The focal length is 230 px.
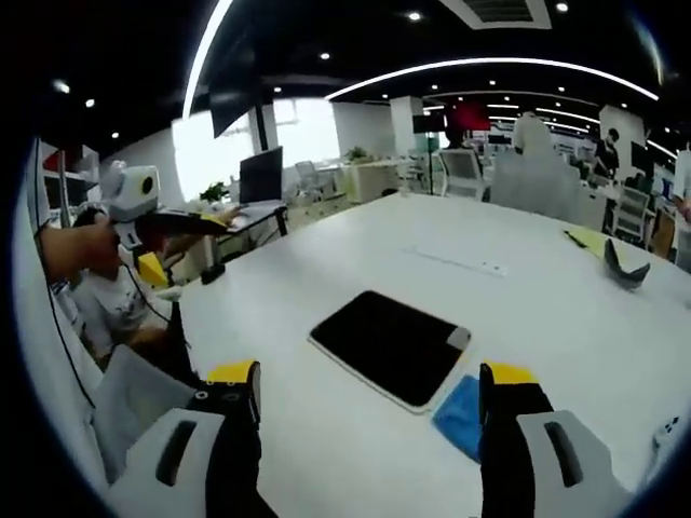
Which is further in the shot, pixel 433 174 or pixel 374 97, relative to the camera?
pixel 374 97

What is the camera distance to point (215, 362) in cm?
32.7

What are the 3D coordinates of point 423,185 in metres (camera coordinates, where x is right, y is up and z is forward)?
(1.339, 1.689, 4.456)

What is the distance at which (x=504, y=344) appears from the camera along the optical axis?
0.942ft

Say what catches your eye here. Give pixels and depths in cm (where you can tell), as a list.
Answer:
- mirror (391,346)
- cleaning cloth (462,417): 20.1 cm

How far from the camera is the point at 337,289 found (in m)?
0.490

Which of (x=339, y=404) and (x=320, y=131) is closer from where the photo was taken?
(x=339, y=404)

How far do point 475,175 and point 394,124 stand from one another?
475.9 centimetres

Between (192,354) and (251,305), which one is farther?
(251,305)

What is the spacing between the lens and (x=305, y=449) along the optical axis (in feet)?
0.649

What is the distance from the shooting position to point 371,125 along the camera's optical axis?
5602mm

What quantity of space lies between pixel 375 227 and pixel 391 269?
0.304 m

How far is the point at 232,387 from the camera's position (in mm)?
76

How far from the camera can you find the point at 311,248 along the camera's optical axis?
709 mm

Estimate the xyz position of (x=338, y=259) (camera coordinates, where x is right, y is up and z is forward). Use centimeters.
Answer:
(-5.8, 1.5, 61.3)

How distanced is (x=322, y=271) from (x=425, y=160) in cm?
411.8

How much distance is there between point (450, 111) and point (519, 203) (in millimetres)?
2273

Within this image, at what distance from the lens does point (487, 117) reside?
78.83 inches
